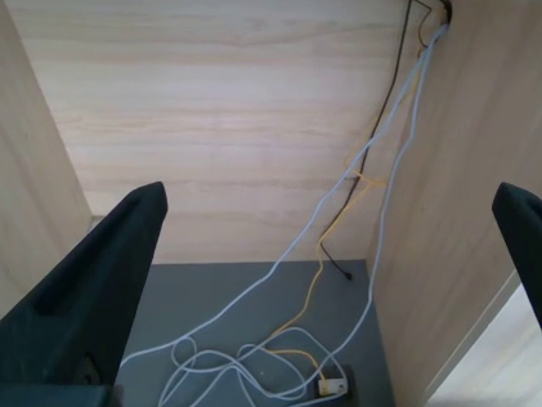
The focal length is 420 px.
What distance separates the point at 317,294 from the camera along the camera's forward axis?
1137 millimetres

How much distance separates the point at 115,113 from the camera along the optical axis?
88.1 centimetres

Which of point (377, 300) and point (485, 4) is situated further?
point (377, 300)

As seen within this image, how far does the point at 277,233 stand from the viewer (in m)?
1.137

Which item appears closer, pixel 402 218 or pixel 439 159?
pixel 439 159

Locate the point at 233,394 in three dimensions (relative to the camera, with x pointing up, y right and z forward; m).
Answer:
(-0.440, -0.083, 0.994)

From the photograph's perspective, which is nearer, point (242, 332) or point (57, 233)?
point (57, 233)

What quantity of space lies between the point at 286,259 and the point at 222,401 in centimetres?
39.6

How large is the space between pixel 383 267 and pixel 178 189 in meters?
0.526

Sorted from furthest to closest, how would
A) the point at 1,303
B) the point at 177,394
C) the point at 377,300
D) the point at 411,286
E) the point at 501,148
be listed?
the point at 377,300, the point at 177,394, the point at 411,286, the point at 1,303, the point at 501,148

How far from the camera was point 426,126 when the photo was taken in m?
0.793

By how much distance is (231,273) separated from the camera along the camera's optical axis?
1182 mm

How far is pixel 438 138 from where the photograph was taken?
2.436 ft

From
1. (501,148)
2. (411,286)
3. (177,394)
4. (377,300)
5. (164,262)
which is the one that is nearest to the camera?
(501,148)

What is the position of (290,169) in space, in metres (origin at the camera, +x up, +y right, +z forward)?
(0.074, 0.047, 0.986)

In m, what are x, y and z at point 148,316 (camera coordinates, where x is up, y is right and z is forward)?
(-0.285, -0.303, 1.109)

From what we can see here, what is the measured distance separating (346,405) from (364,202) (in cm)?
47.4

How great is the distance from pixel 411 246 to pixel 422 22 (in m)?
0.423

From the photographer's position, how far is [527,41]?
1.669 ft

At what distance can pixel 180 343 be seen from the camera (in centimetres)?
106.2

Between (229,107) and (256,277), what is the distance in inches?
19.37

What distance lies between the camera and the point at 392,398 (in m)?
0.980

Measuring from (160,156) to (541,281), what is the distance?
2.991 feet
